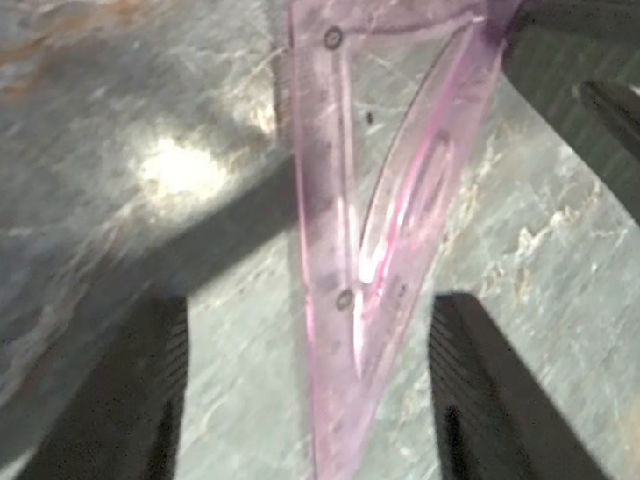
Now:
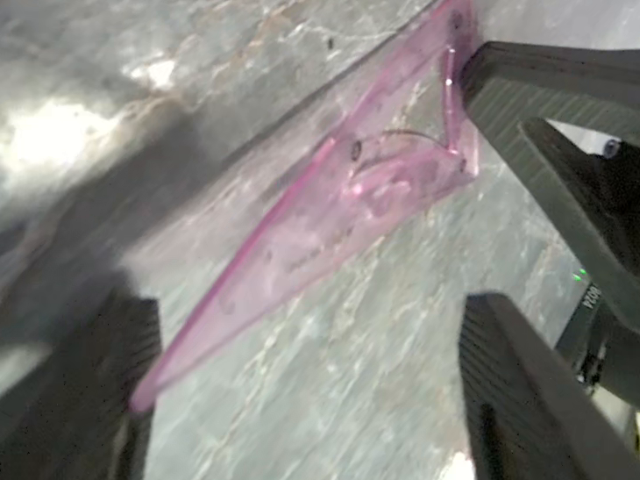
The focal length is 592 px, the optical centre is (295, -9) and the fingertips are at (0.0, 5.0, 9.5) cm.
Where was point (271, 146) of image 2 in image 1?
[302, 229]
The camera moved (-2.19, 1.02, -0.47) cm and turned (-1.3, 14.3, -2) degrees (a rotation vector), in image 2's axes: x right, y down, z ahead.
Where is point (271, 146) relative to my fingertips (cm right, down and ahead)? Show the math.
In image 1: (302, 229)
Lens distortion: small
Without the rotation = (302, 229) rotated by (1.3, -14.3, 2) degrees = (144, 218)
Disparity in x = 144 − 271 = -127 px
Pixels from centre = 144 − 295 = -151 px
Depth = (focal length × move right − pixels from centre × move ahead) ÷ disparity = (592 × (-2.19) − (-151) × (-0.47)) ÷ (-127) = (-1296.48 − 70.97) ÷ (-127) = -1367.45 ÷ (-127) = 10.8 cm
Right of the camera = (x − centre x) × depth ÷ focal length = (271 − 295) × 10.8 ÷ 592 = -0.4 cm
Down from the camera = (y − centre y) × depth ÷ focal length = (146 − (-9)) × 10.8 ÷ 592 = 2.8 cm
Offset = (right, down, depth) − fingertips = (-0.4, 2.8, 10.8) − (0.0, 5.0, 9.5) = (-0.4, -2.2, 1.3) cm
Between the fingers? no
